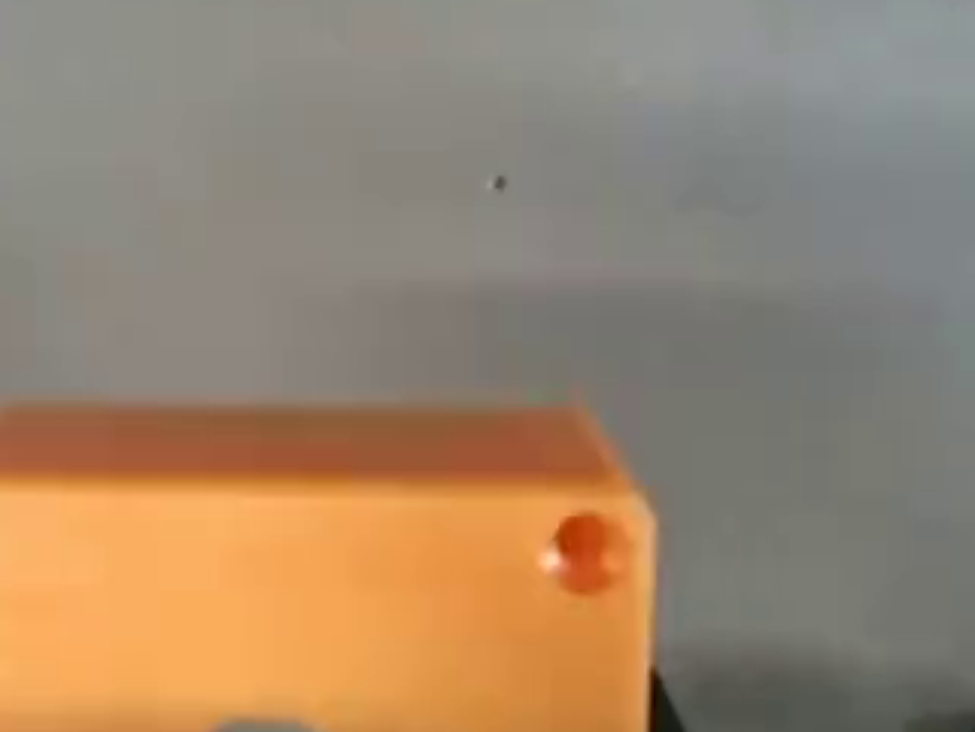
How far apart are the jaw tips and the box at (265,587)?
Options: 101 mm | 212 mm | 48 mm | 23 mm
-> 48 mm
